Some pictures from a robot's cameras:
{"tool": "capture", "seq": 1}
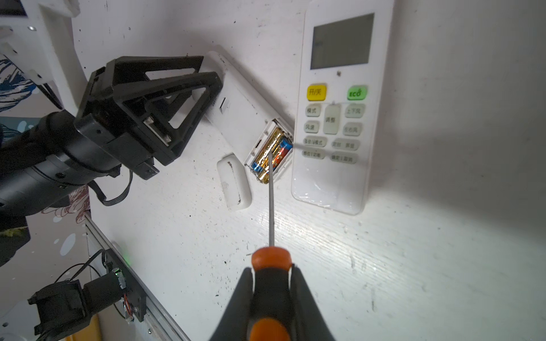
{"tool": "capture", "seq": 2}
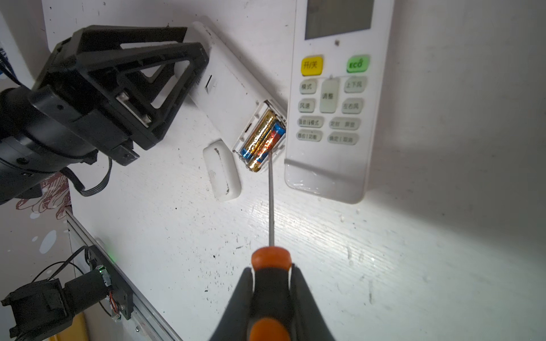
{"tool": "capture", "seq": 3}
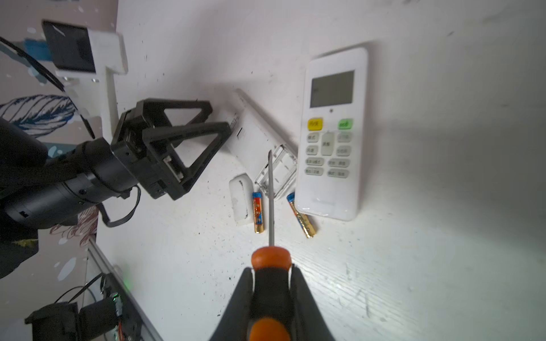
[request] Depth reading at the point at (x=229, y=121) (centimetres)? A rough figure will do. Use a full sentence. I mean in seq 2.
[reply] The distance from the camera to the point at (x=229, y=121) is 16 centimetres.
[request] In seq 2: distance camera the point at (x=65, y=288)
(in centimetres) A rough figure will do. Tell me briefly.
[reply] The depth of the point at (x=65, y=288) is 37 centimetres.
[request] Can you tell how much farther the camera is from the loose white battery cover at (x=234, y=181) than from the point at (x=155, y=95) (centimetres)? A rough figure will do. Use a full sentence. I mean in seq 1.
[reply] The loose white battery cover at (x=234, y=181) sits deeper in the scene than the point at (x=155, y=95), by 5 centimetres.
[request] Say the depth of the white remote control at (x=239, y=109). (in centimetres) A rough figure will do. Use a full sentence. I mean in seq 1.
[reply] From where the picture was taken, the white remote control at (x=239, y=109) is about 17 centimetres away.
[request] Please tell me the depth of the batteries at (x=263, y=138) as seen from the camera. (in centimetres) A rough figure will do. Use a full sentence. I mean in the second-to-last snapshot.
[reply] The batteries at (x=263, y=138) lie at roughly 14 centimetres from the camera.
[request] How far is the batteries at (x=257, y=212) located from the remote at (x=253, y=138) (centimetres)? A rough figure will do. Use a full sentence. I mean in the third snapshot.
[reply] The actual distance between the batteries at (x=257, y=212) and the remote at (x=253, y=138) is close to 8 centimetres.
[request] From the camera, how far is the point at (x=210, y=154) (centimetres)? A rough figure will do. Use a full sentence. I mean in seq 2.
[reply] The point at (x=210, y=154) lies at roughly 18 centimetres from the camera.
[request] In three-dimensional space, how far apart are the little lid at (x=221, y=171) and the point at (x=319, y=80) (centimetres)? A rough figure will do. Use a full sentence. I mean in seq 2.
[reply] A string stretched from the little lid at (x=221, y=171) to the point at (x=319, y=80) would measure 11 centimetres.
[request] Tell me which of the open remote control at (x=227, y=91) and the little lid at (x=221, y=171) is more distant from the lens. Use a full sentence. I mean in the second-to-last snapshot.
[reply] From the camera's viewpoint, the farther of the open remote control at (x=227, y=91) and the little lid at (x=221, y=171) is the little lid.
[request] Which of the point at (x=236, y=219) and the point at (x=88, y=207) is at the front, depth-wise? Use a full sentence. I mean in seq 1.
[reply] Between the point at (x=236, y=219) and the point at (x=88, y=207), the lens is nearest to the point at (x=236, y=219).
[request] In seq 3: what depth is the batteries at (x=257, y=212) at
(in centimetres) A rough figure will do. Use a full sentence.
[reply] The camera is separated from the batteries at (x=257, y=212) by 21 centimetres.
